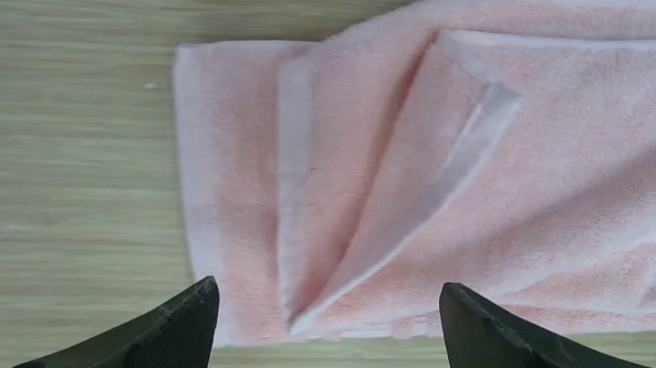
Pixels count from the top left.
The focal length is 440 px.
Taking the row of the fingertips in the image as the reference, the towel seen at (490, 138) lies above it.
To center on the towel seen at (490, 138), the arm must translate right.
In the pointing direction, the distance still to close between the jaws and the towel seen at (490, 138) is 10.4 cm.
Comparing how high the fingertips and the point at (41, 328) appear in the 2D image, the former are higher.
